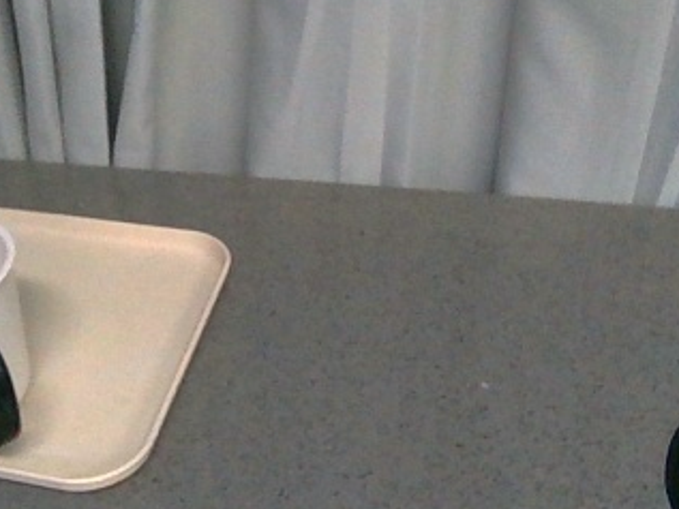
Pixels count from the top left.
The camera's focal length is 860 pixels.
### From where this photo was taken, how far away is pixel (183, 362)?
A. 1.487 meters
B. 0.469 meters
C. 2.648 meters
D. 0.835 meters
B

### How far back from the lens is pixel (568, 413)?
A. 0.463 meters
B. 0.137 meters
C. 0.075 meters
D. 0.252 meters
A

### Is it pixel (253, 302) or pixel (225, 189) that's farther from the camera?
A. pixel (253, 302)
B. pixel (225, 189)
B

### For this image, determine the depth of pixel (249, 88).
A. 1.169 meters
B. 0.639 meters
B

